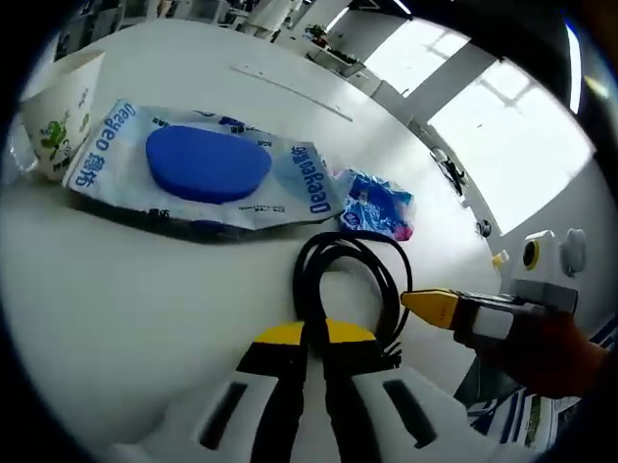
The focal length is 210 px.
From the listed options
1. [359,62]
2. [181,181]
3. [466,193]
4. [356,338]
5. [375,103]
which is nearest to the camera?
[356,338]

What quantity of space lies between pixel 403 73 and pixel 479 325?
393.9 centimetres

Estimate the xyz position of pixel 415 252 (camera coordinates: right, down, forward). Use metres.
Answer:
(0.155, 0.030, 0.271)

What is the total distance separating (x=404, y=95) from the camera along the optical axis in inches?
98.03

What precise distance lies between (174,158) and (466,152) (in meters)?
2.779

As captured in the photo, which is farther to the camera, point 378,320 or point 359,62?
point 359,62

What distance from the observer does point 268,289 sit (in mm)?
129

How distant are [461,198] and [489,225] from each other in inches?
13.51

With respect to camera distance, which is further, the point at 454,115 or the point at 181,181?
the point at 454,115

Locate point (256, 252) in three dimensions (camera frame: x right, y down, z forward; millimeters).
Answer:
(-36, 14, 138)

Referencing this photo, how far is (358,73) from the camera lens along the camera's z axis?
249.9 centimetres

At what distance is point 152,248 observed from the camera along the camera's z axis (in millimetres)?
97

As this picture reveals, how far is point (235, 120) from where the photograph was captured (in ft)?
0.589

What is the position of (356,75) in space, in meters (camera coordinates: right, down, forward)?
(0.705, -2.405, 2.465)

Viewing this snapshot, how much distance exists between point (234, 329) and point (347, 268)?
0.108 meters

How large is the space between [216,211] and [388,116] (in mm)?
1015

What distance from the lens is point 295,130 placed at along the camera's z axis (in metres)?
0.252

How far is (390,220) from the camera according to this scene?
0.249 m

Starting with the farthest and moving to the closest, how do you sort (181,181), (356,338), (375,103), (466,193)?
1. (466,193)
2. (375,103)
3. (181,181)
4. (356,338)

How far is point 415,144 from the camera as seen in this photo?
0.892 m

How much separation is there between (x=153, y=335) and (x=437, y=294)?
186 millimetres

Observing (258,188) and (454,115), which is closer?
(258,188)

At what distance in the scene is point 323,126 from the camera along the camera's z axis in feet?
1.020
